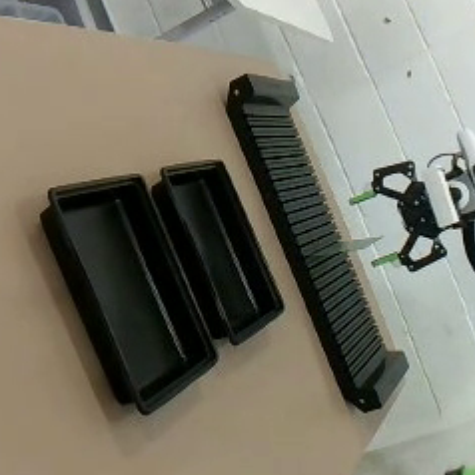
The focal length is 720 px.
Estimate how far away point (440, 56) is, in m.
2.05
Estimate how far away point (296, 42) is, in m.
2.22
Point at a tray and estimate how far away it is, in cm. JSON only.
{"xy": [102, 226], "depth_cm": 62.1}
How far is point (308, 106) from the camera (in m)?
2.24
